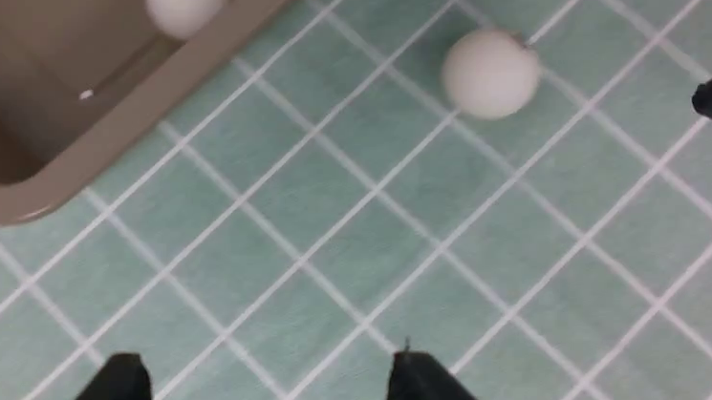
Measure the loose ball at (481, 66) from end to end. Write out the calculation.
Physical span ≈ 3.9 cm
Opposite edges: (456, 41), (523, 107)
Apparent span = √((523 - 456)² + (107 - 41)²) = 94 px
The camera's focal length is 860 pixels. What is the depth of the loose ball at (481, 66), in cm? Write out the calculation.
Distance from the camera = focal length × physical span / apparent span = 860 × 3.9 / 94 = 35.7 cm
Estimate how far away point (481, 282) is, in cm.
36.9
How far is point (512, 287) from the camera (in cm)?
36.8
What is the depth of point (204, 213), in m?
0.387
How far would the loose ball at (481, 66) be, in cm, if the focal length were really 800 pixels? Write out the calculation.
Distance from the camera = focal length × physical span / apparent span = 800 × 3.9 / 94 = 33.2 cm
